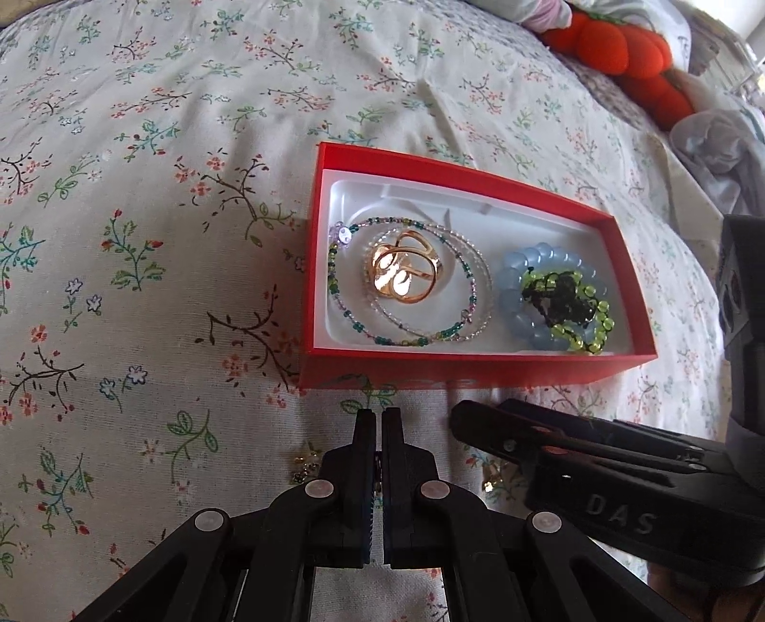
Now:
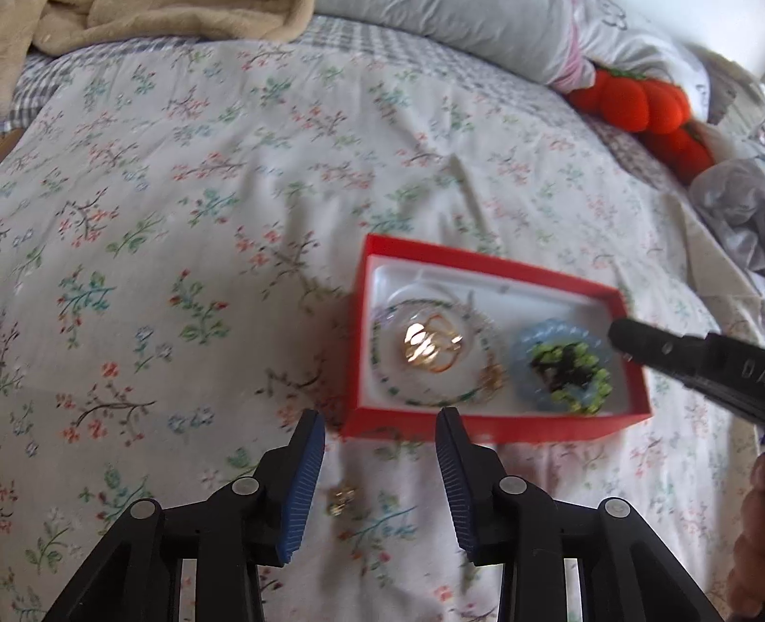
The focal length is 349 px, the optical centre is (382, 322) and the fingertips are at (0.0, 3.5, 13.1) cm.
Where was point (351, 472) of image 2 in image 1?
[314, 432]
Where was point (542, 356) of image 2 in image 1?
[535, 285]
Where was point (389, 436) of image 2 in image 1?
[356, 384]
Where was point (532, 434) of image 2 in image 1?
[522, 378]
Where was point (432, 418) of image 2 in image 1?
[406, 363]
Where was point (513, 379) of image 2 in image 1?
[503, 311]
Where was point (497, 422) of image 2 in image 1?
[482, 364]
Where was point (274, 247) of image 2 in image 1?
[218, 174]
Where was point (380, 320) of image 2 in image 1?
[338, 241]
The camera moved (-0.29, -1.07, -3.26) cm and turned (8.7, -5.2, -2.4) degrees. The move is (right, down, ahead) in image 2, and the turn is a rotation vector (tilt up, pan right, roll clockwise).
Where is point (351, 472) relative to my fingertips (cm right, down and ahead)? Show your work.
Match in image 1: (314, 432)
Lens distortion: too large to triangulate
Estimated depth ≈ 17.0 cm
Right of the camera ≈ -1.6 cm
Down from the camera ≈ 7.9 cm
Offset = (right, down, depth) - fingertips = (-1.6, 7.9, 17.0) - (0.0, 3.5, 13.1) = (-1.6, 4.4, 3.9) cm
Between the fingers? no
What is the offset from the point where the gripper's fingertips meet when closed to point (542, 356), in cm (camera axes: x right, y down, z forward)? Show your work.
Match in image 1: (535, 285)
Lens distortion: too large to triangulate
Estimated depth ≈ 18.2 cm
Right of the camera ≈ 9.0 cm
Down from the camera ≈ 1.9 cm
Offset = (right, down, depth) - fingertips = (9.0, 1.9, 18.2) - (0.0, 3.5, 13.1) = (9.0, -1.6, 5.1) cm
Between the fingers? no
